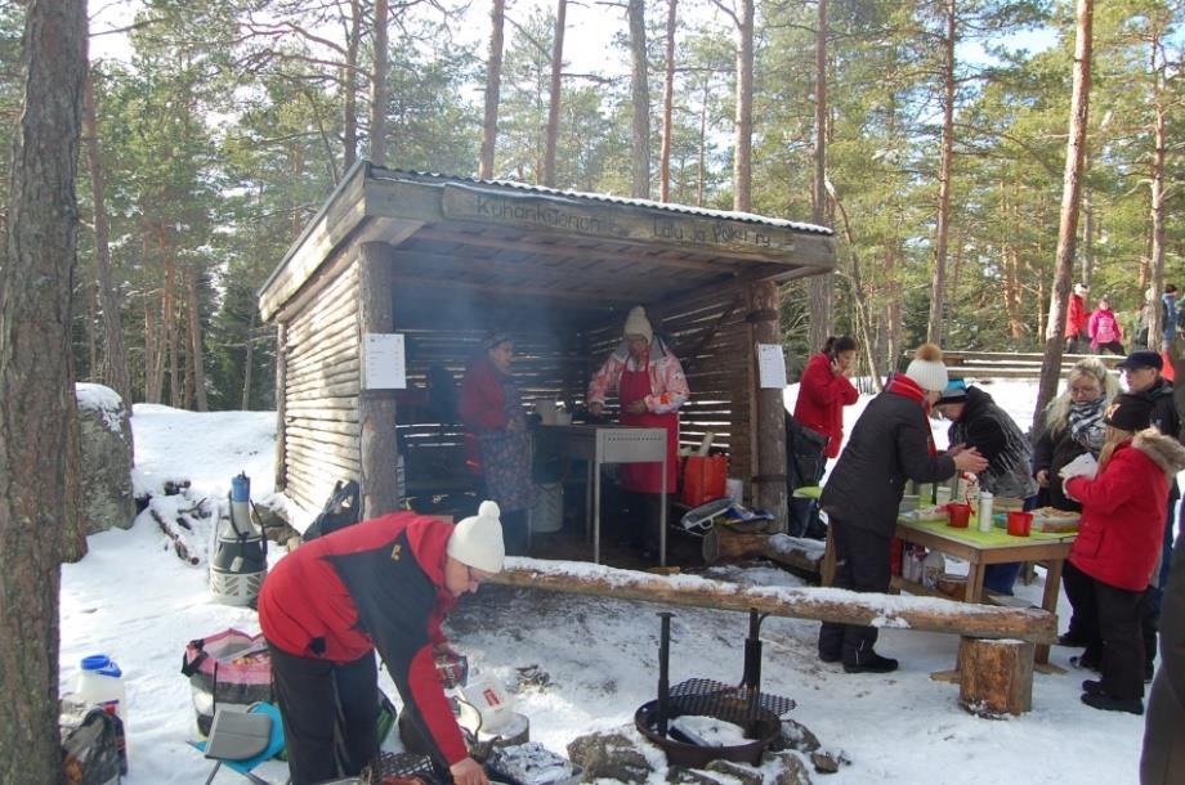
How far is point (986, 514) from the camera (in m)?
4.574
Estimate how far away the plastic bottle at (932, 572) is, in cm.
573.0
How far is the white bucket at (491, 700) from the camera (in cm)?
343.9
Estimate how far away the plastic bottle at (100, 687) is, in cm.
366.8
